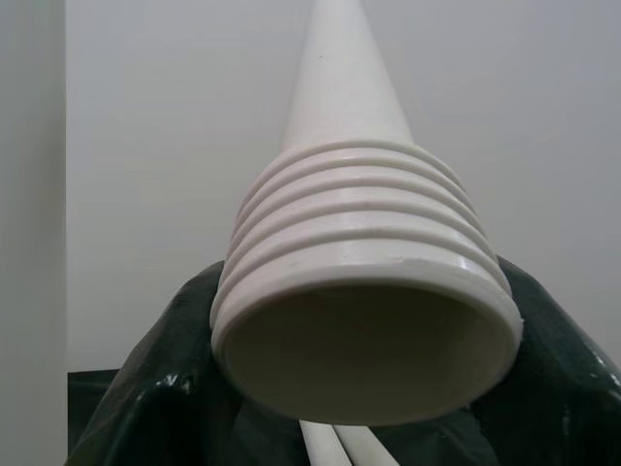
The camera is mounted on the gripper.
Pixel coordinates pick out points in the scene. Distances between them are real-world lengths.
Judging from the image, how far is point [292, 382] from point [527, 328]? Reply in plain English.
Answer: Point [292, 382] and point [527, 328] are 4.0 centimetres apart.
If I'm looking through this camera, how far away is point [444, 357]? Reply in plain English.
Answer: Looking through the camera, point [444, 357] is about 7.0 centimetres away.
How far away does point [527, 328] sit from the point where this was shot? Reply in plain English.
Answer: Relative to the camera, point [527, 328] sits at a depth of 6.1 centimetres.
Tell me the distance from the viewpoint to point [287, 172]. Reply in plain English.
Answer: From where the picture was taken, point [287, 172] is about 6.5 centimetres away.
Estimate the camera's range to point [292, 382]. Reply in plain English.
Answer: The depth of point [292, 382] is 7.2 centimetres.
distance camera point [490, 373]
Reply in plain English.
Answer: The estimated depth of point [490, 373] from the camera is 6.4 centimetres.
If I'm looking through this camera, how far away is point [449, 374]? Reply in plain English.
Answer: The range from the camera to point [449, 374] is 6.9 centimetres.
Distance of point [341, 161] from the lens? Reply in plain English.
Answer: From the viewpoint of this photo, point [341, 161] is 6.2 centimetres away.
